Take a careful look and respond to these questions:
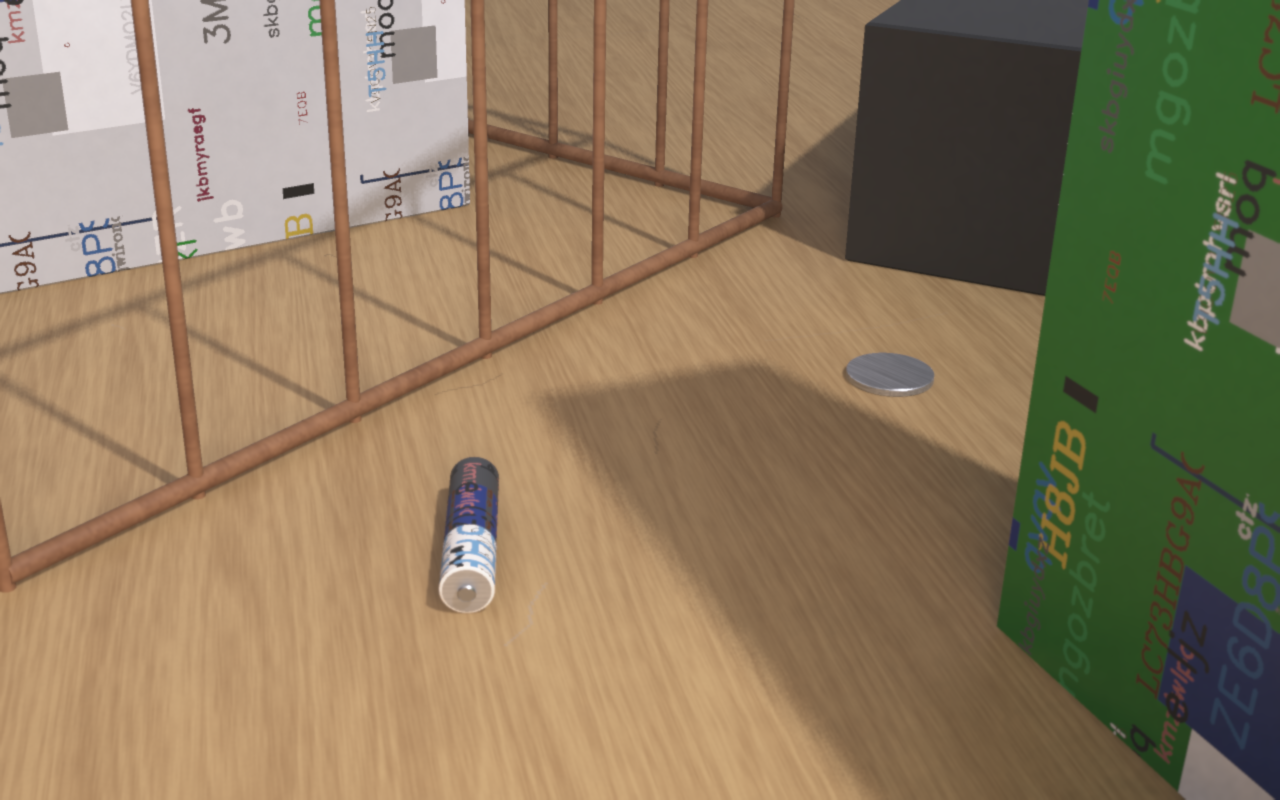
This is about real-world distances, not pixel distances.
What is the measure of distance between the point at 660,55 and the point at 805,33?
23.6cm

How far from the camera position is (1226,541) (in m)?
0.240

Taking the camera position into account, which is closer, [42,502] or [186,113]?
[42,502]

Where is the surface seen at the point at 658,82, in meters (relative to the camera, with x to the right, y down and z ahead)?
(0.006, -0.103, 0.515)

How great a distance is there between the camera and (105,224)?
0.444m

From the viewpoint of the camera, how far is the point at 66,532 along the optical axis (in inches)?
12.41

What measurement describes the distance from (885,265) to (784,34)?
7.8 centimetres

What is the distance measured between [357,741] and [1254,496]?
5.87 inches

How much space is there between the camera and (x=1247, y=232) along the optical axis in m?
0.226

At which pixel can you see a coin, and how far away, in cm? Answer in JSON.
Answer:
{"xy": [890, 374], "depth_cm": 39.8}

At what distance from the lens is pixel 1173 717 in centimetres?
25.8

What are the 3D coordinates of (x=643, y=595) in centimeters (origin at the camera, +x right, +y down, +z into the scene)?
(0.1, 3.8, 31.0)

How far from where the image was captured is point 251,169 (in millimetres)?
462

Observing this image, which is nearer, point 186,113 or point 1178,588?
point 1178,588

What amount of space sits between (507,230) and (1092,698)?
265mm

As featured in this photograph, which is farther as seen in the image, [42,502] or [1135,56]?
[42,502]

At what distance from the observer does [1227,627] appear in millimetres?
243

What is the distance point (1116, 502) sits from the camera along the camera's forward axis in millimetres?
262
